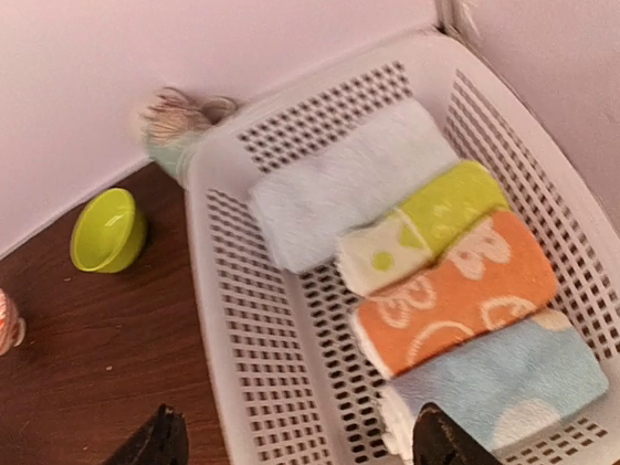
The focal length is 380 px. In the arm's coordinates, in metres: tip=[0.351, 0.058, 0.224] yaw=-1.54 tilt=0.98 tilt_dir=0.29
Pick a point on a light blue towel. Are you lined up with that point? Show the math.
Light blue towel: pixel (511, 383)
Spot straight below the gripper: (383, 417)
Error right in the picture ≈ 0.082 m
Error up in the picture ≈ 0.009 m
Picture right, in the arm's axes = (cos(yaw), sin(yaw)) = (cos(-1.54), sin(-1.54)) = (0.031, -1.000)
Picture up, in the arm's axes = (-sin(yaw), cos(yaw)) = (1.000, 0.031)
Move = error right × picture right + error up × picture up = 0.082 × (0.031, -1.000) + 0.009 × (1.000, 0.031) = (0.012, -0.082) m
Target = tip + move = (0.351, 0.058) + (0.012, -0.082) = (0.363, -0.024) m
Distance to move = √(0.012² + (-0.082)²) = 0.083 m
Lined up (within 0.02 m)? 0.083 ≥ 0.02, so no
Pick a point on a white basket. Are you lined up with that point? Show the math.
White basket: pixel (294, 386)
Spot straight below the gripper: (383, 417)
Error right in the picture ≈ -0.072 m
Error up in the picture ≈ 0.028 m
Picture right, in the arm's axes = (cos(yaw), sin(yaw)) = (cos(-1.54), sin(-1.54)) = (0.031, -1.000)
Picture up, in the arm's axes = (-sin(yaw), cos(yaw)) = (1.000, 0.031)
Move = error right × picture right + error up × picture up = -0.072 × (0.031, -1.000) + 0.028 × (1.000, 0.031) = (0.026, 0.073) m
Target = tip + move = (0.351, 0.058) + (0.026, 0.073) = (0.377, 0.131) m
Distance to move = √(0.026² + 0.073²) = 0.077 m
Lined up (within 0.02 m)? 0.077 ≥ 0.02, so no
